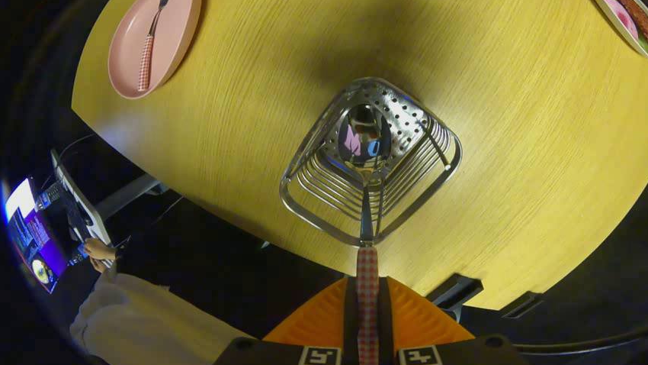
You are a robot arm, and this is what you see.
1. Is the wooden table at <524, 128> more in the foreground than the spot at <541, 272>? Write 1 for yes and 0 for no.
1
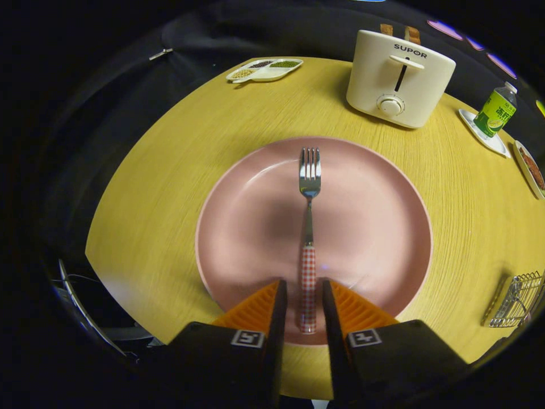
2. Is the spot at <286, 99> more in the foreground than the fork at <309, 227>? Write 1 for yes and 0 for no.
0
